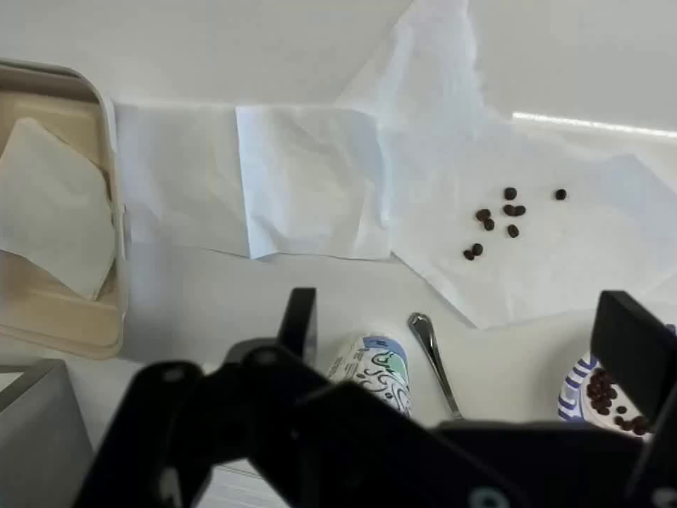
greater camera distance (the spoon located at [432, 353], the spot at [411, 76]) ... the spoon located at [432, 353]
the spot at [403, 38] depth from viewpoint ... 36.5 centimetres
the spot at [404, 152] distance to camera ... 39.5 centimetres
the smaller creased napkin located at [314, 186] depth value ... 42.0 centimetres
